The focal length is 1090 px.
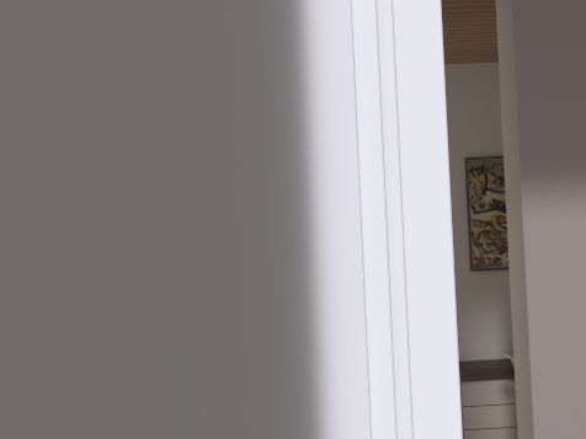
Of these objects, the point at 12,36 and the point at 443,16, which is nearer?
the point at 12,36

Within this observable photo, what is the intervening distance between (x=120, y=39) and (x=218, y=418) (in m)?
0.45

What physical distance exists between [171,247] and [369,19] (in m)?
0.35

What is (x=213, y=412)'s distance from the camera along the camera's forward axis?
126 cm

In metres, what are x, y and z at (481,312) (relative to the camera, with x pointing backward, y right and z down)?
(-7.61, 1.33, 0.66)

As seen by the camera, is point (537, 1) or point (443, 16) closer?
point (537, 1)

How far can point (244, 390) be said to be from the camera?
1.26 meters

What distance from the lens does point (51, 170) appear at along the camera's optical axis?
1272 millimetres

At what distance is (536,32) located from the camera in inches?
186

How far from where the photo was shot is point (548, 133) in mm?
4703

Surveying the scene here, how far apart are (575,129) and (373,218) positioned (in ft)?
11.9

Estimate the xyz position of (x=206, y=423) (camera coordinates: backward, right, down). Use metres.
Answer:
(-1.26, -0.10, 0.23)

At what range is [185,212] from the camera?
1.27m

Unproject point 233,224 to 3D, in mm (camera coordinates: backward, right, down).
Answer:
(-1266, -68, 6)

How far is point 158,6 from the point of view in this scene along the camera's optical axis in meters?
1.28

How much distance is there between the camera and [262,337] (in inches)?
49.7

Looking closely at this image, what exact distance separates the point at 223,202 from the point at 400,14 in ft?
1.01

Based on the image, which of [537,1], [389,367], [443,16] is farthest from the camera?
[443,16]

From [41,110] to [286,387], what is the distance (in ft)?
1.39

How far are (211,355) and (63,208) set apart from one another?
0.24 m

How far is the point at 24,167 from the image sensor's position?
127 cm

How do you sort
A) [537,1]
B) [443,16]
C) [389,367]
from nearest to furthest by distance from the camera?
[389,367] < [537,1] < [443,16]

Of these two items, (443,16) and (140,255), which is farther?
(443,16)
